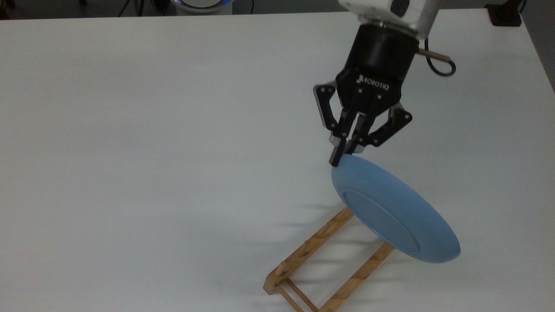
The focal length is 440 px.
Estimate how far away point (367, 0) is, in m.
0.470
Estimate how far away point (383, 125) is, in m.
0.565
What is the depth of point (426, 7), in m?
0.496
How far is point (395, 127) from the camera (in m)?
0.555
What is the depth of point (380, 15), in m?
0.506
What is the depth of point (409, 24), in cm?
50.3
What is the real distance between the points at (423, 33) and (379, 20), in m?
0.056
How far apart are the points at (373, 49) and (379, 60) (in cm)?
1.5
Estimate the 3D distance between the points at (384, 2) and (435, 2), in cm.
8.5
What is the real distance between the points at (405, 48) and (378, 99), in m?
0.065
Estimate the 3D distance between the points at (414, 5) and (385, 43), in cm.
4.9
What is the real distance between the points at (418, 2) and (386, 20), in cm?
3.9
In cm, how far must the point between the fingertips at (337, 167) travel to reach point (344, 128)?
5.4
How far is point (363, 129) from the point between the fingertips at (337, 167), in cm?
5.9
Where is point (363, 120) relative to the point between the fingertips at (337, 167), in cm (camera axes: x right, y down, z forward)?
2.6, -5.8, -2.5
